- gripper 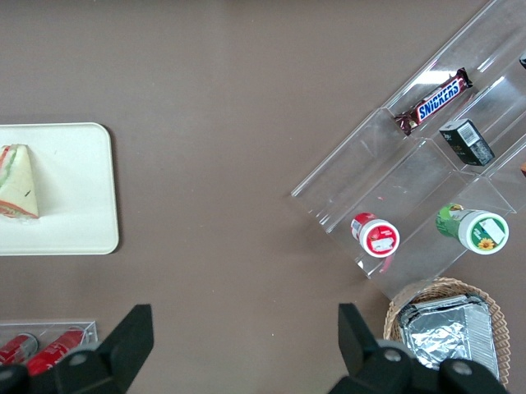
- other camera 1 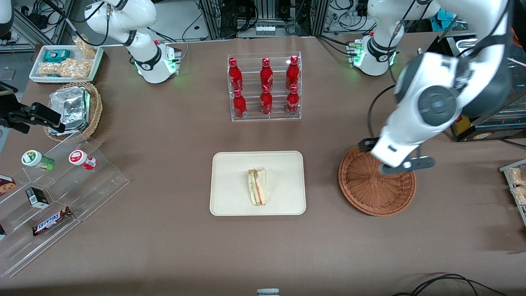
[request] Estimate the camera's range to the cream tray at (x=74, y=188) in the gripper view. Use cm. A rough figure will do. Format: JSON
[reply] {"result_cm": 62}
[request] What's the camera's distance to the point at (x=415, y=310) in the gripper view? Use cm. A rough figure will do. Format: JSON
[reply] {"result_cm": 55}
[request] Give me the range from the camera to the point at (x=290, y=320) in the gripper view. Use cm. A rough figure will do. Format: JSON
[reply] {"result_cm": 65}
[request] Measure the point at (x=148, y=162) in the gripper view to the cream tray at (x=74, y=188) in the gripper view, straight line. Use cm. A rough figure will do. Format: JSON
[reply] {"result_cm": 15}
